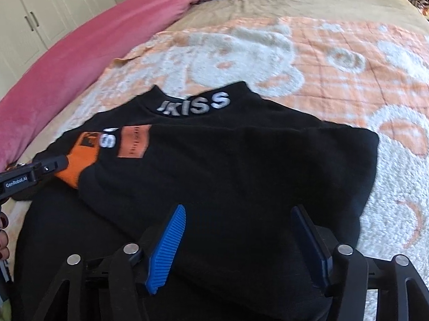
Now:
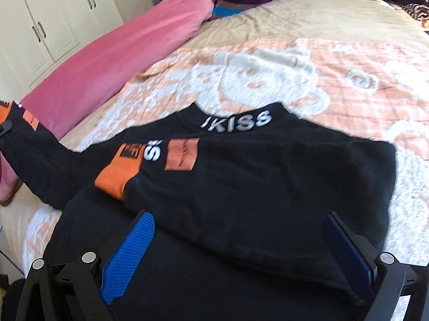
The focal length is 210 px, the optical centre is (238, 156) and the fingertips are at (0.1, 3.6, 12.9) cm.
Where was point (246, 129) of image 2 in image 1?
[200, 112]
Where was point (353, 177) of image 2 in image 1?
[314, 173]
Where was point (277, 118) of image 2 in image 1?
[234, 99]
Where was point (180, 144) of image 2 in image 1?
[133, 130]
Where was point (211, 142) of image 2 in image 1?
[161, 128]
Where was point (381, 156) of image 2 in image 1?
[357, 147]
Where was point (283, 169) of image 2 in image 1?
[232, 160]
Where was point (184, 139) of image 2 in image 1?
[138, 125]
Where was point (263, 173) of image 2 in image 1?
[210, 163]
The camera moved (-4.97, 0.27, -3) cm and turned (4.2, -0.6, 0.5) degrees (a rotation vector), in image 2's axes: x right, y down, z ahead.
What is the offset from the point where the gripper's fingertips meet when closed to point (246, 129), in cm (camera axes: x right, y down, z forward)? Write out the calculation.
Match in image 1: (200, 112)
Lens distortion: small
Without the rotation = (200, 112) rotated by (-4.2, 0.6, -0.5) degrees = (202, 128)
Shift in x = 202 - 246 = -44 px
Pixels from centre = 202 - 238 = -36 px
Depth = (focal length * move right - pixels from centre * move ahead) / shift = (210 * (-4.97) - (-36) * (-3)) / (-44) = (-1043.7 - 108) / (-44) = -1151.7 / (-44) = 26.2 cm
Right of the camera = (x - centre x) * depth / focal length = (246 - 238) * 26.2 / 210 = 1.0 cm
Down from the camera = (y - centre y) * depth / focal length = (129 - 156) * 26.2 / 210 = -3.4 cm
From the fingertips = (right, down, depth) - fingertips = (1.0, -3.4, 26.2) - (0.1, 3.6, 12.9) = (0.9, -7.0, 13.3) cm
Would closing now pinch that exact spot? no
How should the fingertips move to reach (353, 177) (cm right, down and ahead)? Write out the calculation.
Match in image 1: (314, 173)
Lens distortion: too large to triangulate
Depth: about 17.2 cm
Right of the camera: about 10.7 cm
Down from the camera: about 2.0 cm
From the fingertips = (right, down, depth) - fingertips = (10.7, 2.0, 17.2) - (0.1, 3.6, 12.9) = (10.6, -1.6, 4.3) cm
Would closing now pinch that exact spot? no
